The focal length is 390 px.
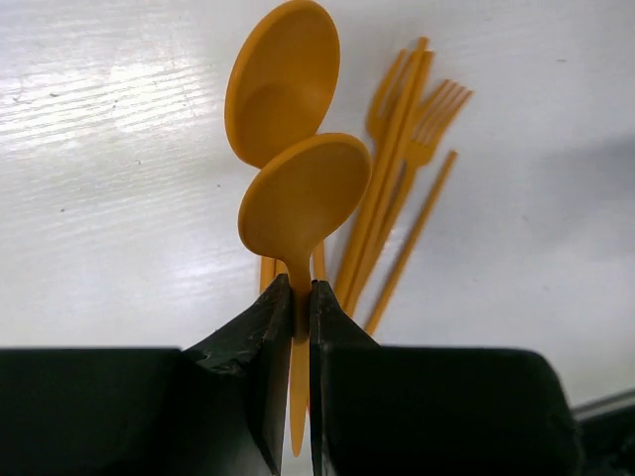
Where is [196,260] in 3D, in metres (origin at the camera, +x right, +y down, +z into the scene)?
(-0.068, 0.011, 0.219)

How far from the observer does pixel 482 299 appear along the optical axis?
271 mm

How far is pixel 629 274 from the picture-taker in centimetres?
29.0

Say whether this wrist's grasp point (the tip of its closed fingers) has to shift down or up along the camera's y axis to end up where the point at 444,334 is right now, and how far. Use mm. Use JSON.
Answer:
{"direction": "down", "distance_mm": 49}

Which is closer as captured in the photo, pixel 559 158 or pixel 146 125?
pixel 146 125

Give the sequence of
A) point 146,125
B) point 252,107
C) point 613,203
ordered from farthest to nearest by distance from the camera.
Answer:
1. point 613,203
2. point 146,125
3. point 252,107

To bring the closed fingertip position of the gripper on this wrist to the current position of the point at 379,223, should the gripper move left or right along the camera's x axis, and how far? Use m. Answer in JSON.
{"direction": "right", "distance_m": 0.042}

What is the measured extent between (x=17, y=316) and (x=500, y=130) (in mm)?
292

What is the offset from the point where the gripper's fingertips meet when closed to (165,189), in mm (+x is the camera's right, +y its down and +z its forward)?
(-73, -43, 52)

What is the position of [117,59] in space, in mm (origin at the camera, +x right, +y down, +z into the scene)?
(-91, -83, 176)

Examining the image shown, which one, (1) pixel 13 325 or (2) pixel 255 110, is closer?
(2) pixel 255 110

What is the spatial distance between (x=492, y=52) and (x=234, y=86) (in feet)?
0.559

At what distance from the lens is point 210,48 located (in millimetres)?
182

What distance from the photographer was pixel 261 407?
0.202ft

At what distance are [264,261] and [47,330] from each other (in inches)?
5.04

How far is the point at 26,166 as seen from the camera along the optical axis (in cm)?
18.5

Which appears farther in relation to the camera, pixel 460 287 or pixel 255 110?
pixel 460 287

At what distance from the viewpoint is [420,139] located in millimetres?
216

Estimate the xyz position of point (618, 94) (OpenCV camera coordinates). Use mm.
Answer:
(182, -89, 233)

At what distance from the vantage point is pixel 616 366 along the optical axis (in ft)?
1.073

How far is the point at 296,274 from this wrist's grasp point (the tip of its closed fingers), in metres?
0.023

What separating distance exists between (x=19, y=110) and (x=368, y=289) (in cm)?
20.5

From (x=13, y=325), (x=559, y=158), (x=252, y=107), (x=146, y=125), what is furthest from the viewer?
(x=559, y=158)

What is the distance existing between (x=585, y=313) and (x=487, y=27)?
22.5cm

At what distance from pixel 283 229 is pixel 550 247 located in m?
0.228

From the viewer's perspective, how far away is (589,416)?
340 mm

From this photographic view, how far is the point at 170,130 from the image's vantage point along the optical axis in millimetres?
192
